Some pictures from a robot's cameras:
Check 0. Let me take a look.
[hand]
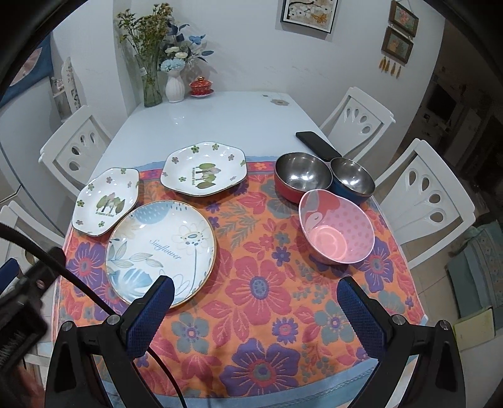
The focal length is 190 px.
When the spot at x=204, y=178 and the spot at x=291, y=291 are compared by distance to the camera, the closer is the spot at x=291, y=291.
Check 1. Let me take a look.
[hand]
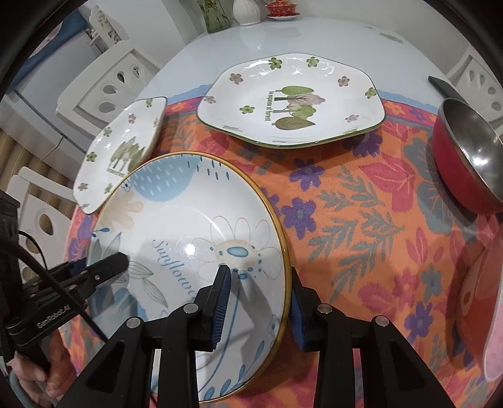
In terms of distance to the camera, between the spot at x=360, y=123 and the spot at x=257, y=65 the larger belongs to the spot at x=257, y=65.
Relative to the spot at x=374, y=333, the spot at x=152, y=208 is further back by 0.106 m.
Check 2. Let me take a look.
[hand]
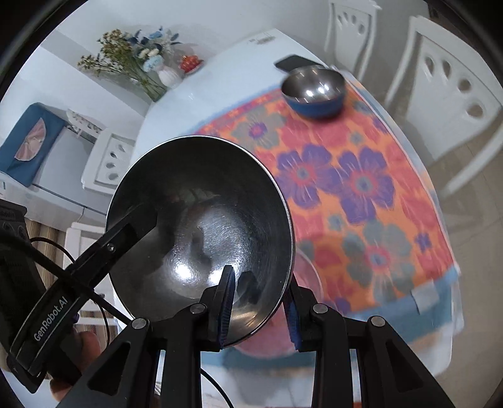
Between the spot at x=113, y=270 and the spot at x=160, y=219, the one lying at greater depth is the spot at x=160, y=219.
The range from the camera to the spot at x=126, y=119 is 0.750 m.
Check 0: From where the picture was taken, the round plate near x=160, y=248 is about 0.306 m away.
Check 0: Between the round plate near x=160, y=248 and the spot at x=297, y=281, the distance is 0.238 m.
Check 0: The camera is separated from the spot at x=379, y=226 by 0.378 m.
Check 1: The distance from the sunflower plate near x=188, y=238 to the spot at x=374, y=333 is 0.141 m.
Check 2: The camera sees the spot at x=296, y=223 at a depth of 0.273 m.
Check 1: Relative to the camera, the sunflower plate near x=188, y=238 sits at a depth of 0.150 m.
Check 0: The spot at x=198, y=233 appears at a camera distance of 0.326 m.
